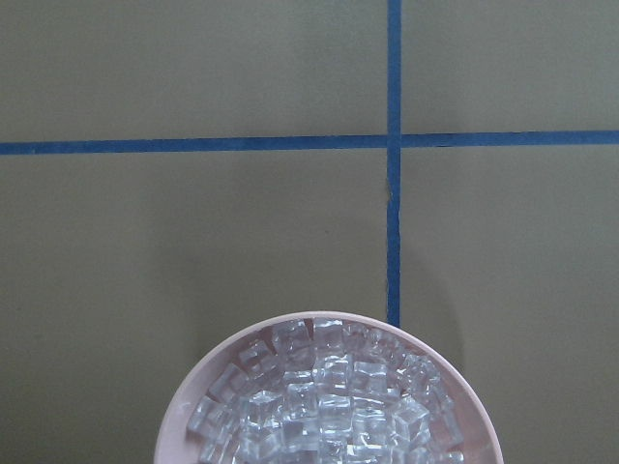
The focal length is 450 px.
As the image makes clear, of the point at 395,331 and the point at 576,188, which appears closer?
the point at 395,331

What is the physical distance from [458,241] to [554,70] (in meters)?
0.143

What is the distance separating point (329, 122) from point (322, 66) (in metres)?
0.043

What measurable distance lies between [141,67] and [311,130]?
5.70 inches

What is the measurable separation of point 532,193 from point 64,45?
1.258 ft

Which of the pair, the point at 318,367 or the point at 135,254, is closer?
the point at 318,367

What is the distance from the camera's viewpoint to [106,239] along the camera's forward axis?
0.360m

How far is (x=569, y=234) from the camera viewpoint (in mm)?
331

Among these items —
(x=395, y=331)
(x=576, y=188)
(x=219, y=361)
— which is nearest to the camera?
(x=395, y=331)

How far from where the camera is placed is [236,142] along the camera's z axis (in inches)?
13.74

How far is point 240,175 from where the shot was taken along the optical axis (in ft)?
1.148

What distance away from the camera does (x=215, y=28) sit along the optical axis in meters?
0.348

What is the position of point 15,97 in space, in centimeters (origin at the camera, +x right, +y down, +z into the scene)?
(-24.0, -10.9, 36.3)

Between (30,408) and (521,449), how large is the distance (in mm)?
396

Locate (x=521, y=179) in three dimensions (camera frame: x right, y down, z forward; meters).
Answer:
(0.157, -0.038, 0.333)

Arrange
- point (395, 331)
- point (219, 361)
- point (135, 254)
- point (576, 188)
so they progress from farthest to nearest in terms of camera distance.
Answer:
point (135, 254), point (576, 188), point (219, 361), point (395, 331)

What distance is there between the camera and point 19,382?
1.217 ft

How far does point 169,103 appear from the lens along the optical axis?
353mm

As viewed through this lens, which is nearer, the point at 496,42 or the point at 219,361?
the point at 219,361

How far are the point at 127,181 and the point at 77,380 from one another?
0.169 meters

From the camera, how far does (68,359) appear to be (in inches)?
14.43

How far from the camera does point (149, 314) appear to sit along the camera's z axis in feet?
1.180

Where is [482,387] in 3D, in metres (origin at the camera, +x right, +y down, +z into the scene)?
(0.130, 0.119, 0.340)
